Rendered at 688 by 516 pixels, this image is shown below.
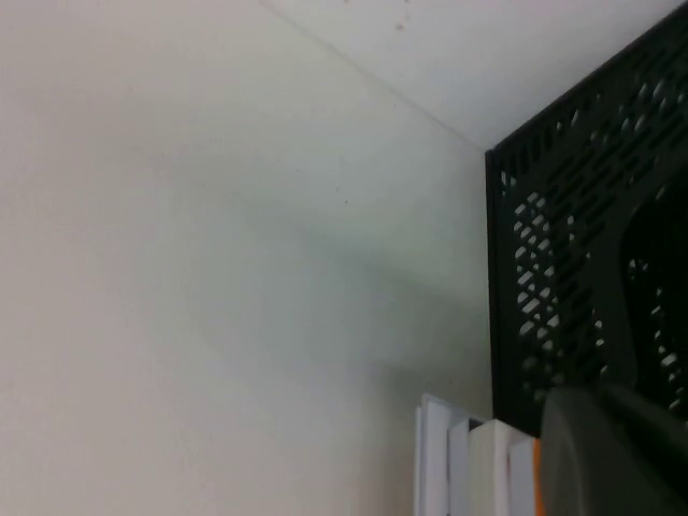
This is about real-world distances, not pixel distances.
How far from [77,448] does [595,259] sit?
0.304 metres

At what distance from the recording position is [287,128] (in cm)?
43.7

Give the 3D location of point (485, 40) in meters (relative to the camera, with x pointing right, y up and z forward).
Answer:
(0.102, 0.161, 0.474)

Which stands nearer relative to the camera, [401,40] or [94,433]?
[94,433]

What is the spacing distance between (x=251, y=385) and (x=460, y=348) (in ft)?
0.515

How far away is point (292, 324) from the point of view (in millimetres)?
362

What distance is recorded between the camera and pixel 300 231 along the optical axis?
0.399 m

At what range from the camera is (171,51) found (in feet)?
1.331

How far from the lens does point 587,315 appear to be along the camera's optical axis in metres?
0.384

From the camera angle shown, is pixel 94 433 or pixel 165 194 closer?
pixel 94 433

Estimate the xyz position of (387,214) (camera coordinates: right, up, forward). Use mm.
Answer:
(30, 32, 451)

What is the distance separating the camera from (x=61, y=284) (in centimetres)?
29.7

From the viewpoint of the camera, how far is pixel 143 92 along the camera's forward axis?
1.237ft

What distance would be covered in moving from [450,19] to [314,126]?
0.124m

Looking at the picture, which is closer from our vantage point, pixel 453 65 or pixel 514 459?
pixel 514 459

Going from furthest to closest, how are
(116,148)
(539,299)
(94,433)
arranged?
(539,299), (116,148), (94,433)

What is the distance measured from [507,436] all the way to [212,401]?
0.141 meters

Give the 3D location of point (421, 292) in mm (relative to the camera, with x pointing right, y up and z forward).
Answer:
(51, -22, 430)

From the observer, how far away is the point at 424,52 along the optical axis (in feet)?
1.591

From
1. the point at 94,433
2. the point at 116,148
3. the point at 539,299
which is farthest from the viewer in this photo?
the point at 539,299

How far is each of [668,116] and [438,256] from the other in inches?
6.64

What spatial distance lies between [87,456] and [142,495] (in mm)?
28

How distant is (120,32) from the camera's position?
388 millimetres
